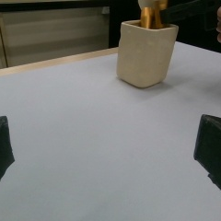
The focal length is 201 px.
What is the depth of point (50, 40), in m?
1.603
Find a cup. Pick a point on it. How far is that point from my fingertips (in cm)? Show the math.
Where the fingertips would meet: at (100, 124), depth ≈ 11.4 cm
Cup: at (145, 53), depth ≈ 33.8 cm
Ahead = object depth - fingertip depth = 33.8 - 11.4 = 22.4 cm
Right of the fingertips ≈ 9.7 cm
Down from the fingertips ≈ -10.6 cm
Total distance = √(ahead² + right² + down²) = √(22.4² + 9.7² + (-10.6)²) = 26.6 cm
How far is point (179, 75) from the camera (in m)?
0.443
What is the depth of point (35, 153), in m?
0.237
